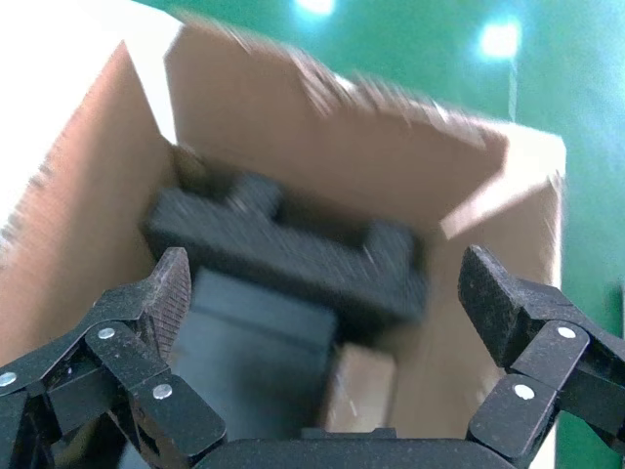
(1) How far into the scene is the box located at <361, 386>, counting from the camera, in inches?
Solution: 17.2 inches
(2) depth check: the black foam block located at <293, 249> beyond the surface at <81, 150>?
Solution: Yes
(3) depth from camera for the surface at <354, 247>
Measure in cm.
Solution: 49.0 centimeters
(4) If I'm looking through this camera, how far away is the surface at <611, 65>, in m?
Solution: 1.530 meters
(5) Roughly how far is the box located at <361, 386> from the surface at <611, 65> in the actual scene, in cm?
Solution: 166.5 centimeters
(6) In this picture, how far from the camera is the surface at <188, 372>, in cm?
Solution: 44.0 centimeters
